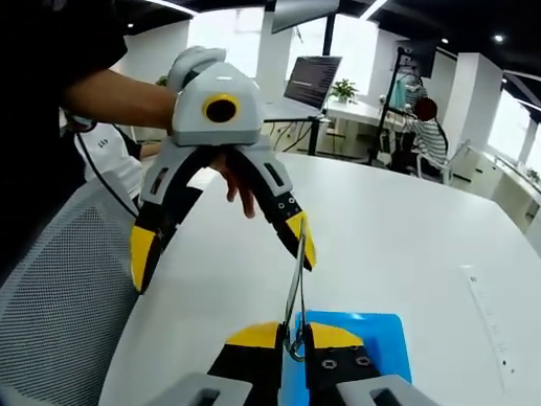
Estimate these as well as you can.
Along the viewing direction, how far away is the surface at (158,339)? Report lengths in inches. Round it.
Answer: 8 inches, roughly.
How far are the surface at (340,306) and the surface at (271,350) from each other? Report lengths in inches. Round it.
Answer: My estimate is 9 inches.
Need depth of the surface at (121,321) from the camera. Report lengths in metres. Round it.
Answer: Roughly 0.24 metres from the viewpoint.
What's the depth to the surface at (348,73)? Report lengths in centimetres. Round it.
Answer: Its depth is about 337 centimetres.
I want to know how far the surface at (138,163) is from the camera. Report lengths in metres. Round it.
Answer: The depth is 0.84 metres.
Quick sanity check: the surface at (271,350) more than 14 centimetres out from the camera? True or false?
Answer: False.
